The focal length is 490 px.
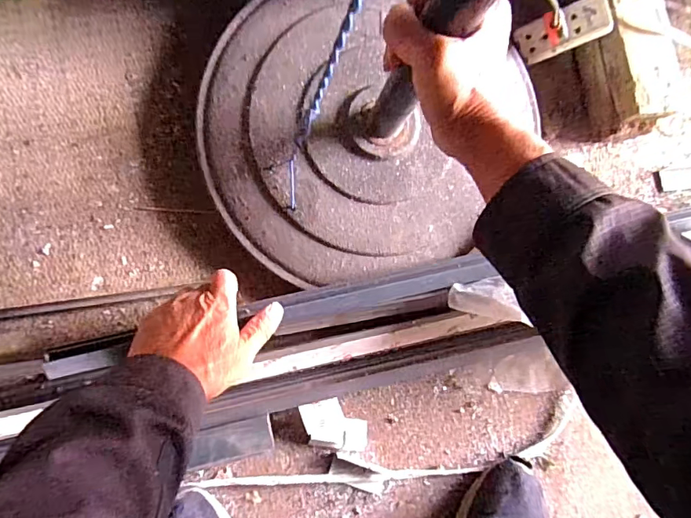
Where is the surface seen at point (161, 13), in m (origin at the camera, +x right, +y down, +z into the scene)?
(-0.217, -0.289, 0.571)

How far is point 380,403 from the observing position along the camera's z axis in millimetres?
577

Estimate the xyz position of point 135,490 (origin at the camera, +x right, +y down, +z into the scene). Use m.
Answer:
(-0.117, 0.129, 0.270)

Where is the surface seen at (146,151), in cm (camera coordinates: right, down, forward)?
(-23.2, -12.6, 56.5)

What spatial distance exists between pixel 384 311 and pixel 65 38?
48.2cm

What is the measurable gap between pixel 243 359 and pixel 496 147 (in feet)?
0.907

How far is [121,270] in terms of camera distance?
54.9cm

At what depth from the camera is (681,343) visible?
0.232 m

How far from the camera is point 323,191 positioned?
0.537 metres

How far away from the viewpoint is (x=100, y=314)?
1.773ft

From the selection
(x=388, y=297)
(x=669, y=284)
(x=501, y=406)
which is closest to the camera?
(x=669, y=284)

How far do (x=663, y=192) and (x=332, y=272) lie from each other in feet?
1.526

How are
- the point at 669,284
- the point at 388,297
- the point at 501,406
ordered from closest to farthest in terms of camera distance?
the point at 669,284
the point at 388,297
the point at 501,406

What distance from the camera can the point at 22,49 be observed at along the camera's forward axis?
21.73 inches

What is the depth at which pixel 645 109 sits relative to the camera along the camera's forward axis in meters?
0.576

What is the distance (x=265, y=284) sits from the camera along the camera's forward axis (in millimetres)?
571

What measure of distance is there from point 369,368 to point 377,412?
5.6cm

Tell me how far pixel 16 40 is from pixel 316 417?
546mm

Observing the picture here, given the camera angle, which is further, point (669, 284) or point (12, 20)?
point (12, 20)

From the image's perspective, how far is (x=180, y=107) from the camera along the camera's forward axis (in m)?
0.574

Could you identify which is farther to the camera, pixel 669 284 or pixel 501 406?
pixel 501 406

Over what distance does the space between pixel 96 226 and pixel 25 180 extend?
3.63 inches
